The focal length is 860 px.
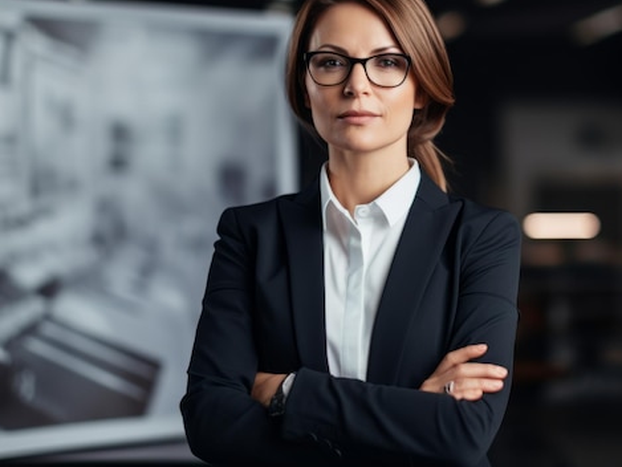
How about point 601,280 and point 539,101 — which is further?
point 539,101

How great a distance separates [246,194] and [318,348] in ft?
4.52

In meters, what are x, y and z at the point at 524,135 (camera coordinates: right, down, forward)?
(3.29, -1.50, 13.19)

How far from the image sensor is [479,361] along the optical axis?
52.7 inches

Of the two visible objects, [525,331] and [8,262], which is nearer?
[8,262]

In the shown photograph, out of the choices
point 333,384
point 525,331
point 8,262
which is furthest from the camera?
point 525,331

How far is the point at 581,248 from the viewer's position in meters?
11.9

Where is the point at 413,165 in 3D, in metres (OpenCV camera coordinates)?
(0.17, -0.12, 1.45)

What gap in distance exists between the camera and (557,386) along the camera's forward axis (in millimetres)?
8228

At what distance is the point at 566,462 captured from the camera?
5.37 m

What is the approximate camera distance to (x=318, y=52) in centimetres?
131

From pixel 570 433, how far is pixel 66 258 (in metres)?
5.00

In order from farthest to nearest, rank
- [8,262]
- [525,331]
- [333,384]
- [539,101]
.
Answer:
1. [539,101]
2. [525,331]
3. [8,262]
4. [333,384]

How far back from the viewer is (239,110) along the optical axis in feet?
8.72

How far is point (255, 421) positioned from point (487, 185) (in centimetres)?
1201

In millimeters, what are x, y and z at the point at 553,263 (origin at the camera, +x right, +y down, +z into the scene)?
(2614, 322, 9212)

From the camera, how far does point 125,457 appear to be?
2.47m

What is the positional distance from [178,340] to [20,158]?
0.69 m

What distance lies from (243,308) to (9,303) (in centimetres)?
123

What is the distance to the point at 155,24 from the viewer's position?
2.58 m

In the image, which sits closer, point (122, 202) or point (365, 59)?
point (365, 59)

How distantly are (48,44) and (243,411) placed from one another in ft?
5.03

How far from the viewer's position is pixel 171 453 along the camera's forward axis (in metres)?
2.50
